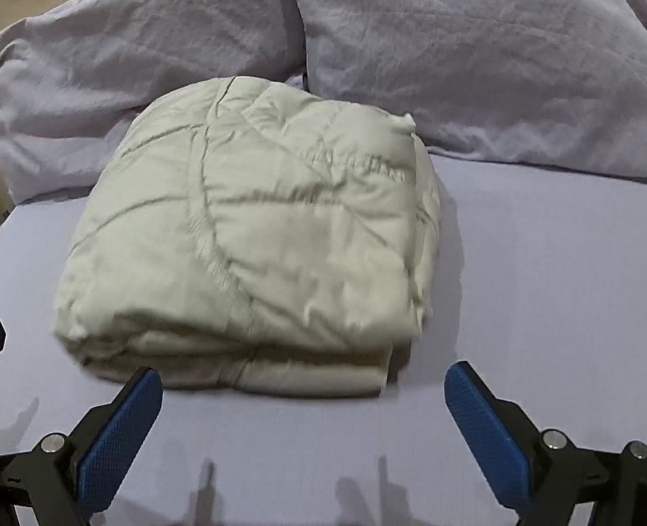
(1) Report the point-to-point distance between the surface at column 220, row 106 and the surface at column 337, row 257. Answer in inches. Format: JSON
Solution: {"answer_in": 6.9}
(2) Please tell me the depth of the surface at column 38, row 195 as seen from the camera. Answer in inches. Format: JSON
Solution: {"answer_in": 20.7}
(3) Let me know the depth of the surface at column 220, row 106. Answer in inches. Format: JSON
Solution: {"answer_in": 10.5}
